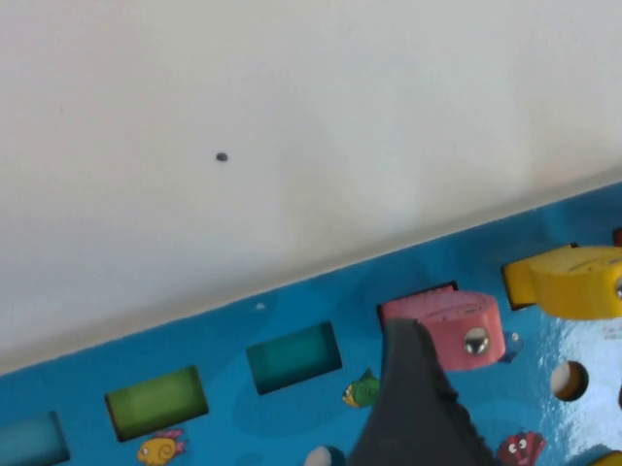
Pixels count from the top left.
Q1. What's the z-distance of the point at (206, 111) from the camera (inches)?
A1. 6.8 inches.

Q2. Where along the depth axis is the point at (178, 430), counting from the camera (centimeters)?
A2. 16.8 centimeters.

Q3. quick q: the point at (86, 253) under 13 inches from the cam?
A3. Yes.

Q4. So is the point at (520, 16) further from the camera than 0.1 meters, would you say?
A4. Yes.

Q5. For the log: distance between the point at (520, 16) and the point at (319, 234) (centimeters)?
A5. 9.2 centimeters.

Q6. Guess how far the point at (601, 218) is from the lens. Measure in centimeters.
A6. 18.2 centimeters.

